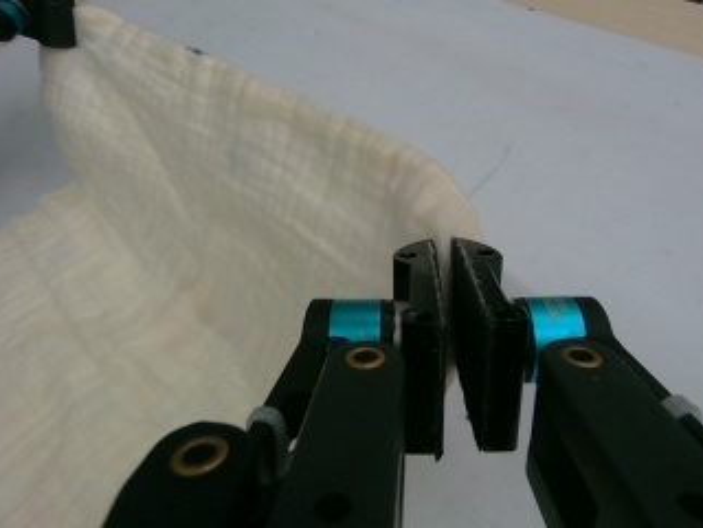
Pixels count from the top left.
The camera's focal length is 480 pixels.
the cloth seen at (201, 254) distance from viewpoint (millimetres):
236
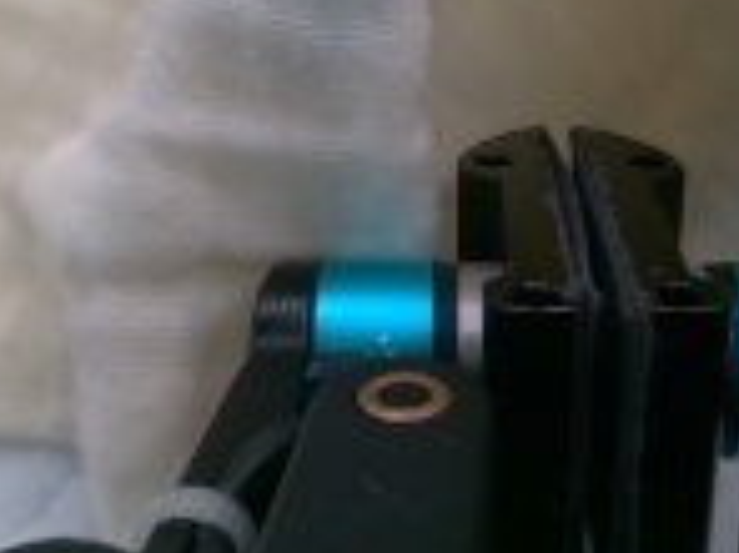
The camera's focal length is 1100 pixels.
pixel (510, 248) distance from viewpoint (millimetres):
79
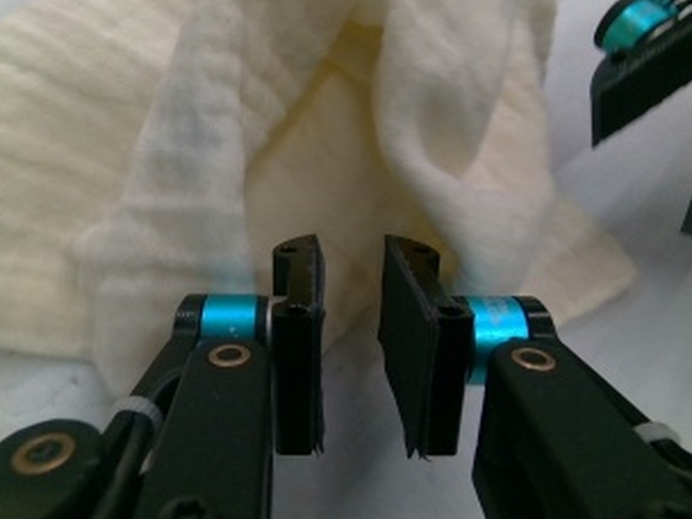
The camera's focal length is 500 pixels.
pixel (60, 192) distance from viewpoint (millimetres):
84
